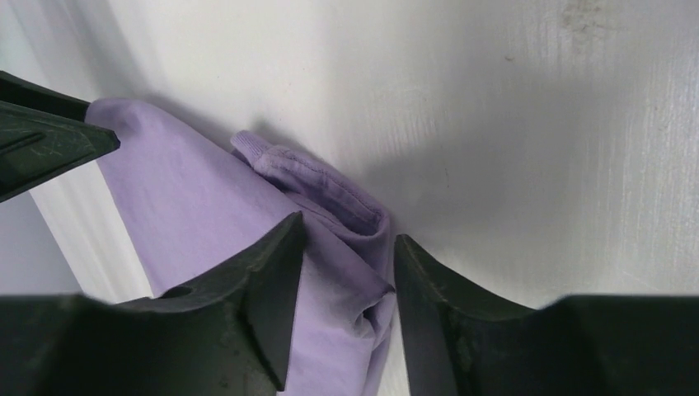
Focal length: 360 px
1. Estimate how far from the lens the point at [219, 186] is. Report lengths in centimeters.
About 19.4 cm
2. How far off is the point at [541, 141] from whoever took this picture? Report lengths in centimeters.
About 11.3 cm
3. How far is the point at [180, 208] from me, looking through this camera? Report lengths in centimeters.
About 23.8 cm
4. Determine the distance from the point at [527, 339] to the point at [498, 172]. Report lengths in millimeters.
About 90 mm
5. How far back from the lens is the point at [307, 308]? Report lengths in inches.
About 6.7 in
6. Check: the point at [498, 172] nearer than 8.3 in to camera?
Yes
